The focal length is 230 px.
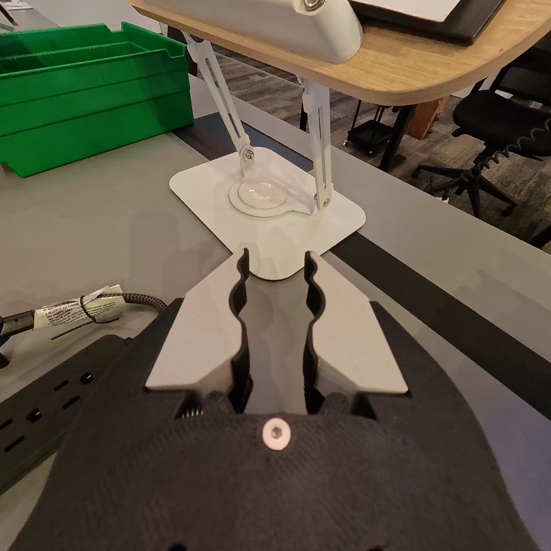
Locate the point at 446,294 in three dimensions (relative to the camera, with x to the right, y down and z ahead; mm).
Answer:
(166, 18, 224)

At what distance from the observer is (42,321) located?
16.7 centimetres

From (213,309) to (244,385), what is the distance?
107 millimetres

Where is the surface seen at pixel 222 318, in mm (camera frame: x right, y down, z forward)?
(-19, 16, 84)

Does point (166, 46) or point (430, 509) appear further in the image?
point (166, 46)

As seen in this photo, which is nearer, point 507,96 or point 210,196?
point 210,196

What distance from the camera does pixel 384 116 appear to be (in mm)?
2409

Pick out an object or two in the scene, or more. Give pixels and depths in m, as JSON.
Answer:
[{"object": "wooden tabletop", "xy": [387, 59], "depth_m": 0.099}, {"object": "black power strip", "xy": [44, 411], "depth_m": 0.137}, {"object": "paper tag", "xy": [110, 306], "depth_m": 0.191}, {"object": "green bin", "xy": [89, 119], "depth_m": 0.313}]

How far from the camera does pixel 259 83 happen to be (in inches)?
112.43

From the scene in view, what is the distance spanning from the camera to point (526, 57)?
1170 mm

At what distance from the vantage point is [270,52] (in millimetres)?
131

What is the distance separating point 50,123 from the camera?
0.289 meters

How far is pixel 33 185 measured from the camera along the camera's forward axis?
30.0cm

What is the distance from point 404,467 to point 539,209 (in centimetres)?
243.2

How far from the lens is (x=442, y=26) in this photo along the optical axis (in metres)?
0.085

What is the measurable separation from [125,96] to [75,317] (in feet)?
1.052

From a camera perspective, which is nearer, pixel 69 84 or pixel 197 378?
pixel 197 378

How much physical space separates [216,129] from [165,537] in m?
0.487
